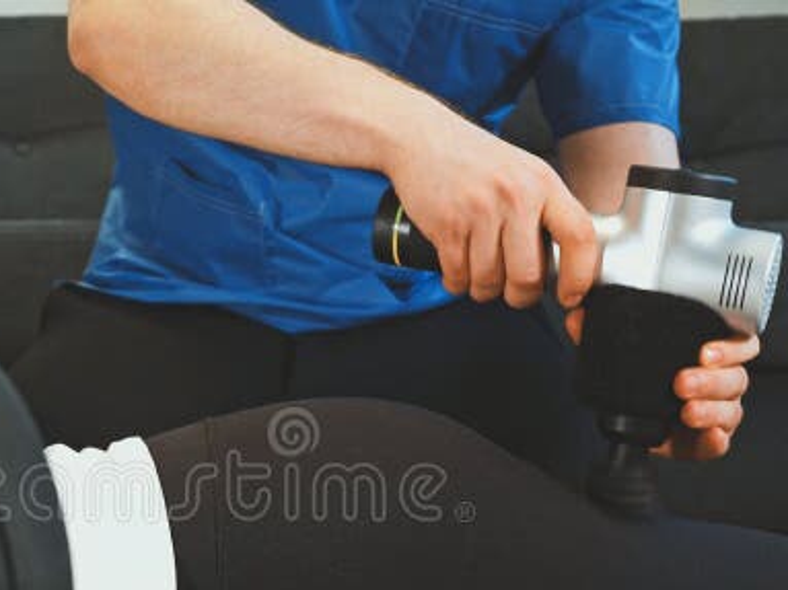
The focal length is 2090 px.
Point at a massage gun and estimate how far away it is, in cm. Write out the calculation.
Position in the image: (645, 307)
Endpoints: (591, 492), (723, 179)
Size in pixels = √((723 − 591)² + (492 − 179)²) = 340 px
Physical size ≈ 22.8 cm
Distance = focal length × physical size ÷ size in pixels = 2090 × 22.8 ÷ 340 = 140.2 cm
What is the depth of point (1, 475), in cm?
100.0
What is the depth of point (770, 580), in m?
1.494
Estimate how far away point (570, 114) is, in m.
1.789
